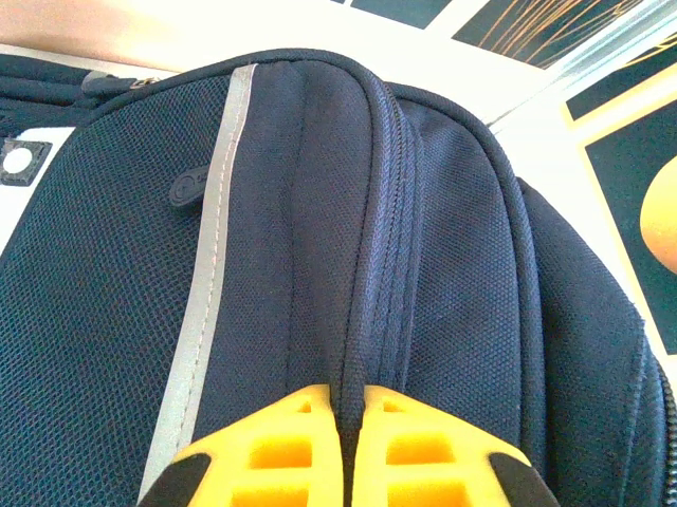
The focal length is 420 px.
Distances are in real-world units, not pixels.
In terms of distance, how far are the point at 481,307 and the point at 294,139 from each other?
0.076 metres

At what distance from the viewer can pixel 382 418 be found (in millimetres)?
74

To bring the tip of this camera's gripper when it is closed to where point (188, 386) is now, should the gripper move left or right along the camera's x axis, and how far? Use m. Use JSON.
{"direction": "left", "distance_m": 0.044}

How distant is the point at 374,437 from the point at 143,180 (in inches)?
4.79

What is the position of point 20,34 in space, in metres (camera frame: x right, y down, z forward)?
(-0.254, -0.179, 0.334)

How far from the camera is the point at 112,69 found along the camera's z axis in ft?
1.247

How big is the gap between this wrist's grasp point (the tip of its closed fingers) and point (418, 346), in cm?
3.1

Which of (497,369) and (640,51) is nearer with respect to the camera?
(497,369)

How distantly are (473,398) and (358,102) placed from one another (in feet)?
0.279

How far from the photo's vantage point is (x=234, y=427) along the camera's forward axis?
7.2 cm

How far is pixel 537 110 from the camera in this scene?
2.162 feet

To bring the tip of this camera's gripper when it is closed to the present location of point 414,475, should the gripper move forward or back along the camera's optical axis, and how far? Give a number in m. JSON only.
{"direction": "back", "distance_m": 0.035}

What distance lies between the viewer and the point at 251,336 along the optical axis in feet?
0.396

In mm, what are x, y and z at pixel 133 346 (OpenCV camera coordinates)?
(-62, 28, 128)

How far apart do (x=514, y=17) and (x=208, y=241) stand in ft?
1.663

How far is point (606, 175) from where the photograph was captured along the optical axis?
1.932ft

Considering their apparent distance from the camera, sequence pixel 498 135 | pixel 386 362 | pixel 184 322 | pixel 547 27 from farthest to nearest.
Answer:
pixel 498 135 > pixel 547 27 > pixel 184 322 > pixel 386 362

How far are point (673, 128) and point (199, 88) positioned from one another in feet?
2.012

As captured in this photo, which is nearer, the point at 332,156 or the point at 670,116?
the point at 332,156

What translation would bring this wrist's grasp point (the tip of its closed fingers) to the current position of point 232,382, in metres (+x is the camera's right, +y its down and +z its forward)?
(-0.031, 0.002, 0.025)

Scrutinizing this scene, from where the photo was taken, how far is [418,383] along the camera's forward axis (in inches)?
4.34

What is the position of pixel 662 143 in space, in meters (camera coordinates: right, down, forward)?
(0.421, -0.146, 0.535)

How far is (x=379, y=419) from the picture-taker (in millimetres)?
74

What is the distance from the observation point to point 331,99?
4.84 inches

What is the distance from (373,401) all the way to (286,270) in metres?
0.052

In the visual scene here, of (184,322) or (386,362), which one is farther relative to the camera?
(184,322)

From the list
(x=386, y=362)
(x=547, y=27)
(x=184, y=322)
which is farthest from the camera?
(x=547, y=27)
